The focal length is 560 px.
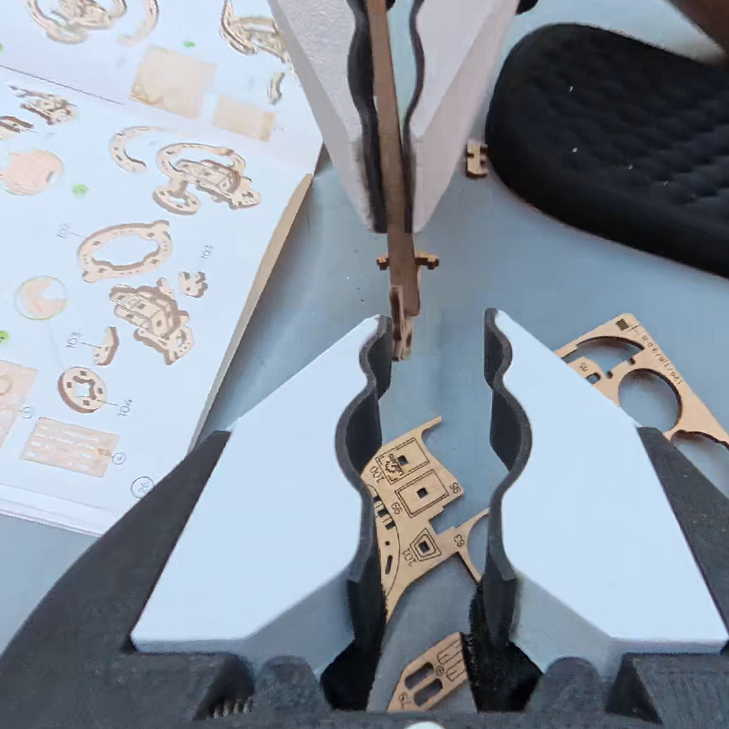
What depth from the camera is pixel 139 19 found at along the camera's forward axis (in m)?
0.25

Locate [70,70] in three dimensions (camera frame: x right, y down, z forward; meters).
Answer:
(-0.114, -0.117, 0.244)

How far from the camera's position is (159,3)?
0.26m

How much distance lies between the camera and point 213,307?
195 mm

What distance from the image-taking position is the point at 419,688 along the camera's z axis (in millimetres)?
157

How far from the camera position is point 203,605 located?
0.232ft

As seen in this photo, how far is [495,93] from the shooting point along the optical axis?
10.22 inches

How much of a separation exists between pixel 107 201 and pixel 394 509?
0.14 m

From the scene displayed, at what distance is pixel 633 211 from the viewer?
22.7cm

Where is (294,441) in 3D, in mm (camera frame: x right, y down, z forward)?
(-10, 13, 95)

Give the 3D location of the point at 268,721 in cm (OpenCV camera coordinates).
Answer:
(-0.8, 3.4, 5.4)

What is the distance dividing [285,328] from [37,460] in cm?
8.4

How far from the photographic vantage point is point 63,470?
179 mm

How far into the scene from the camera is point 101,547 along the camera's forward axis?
0.08 meters
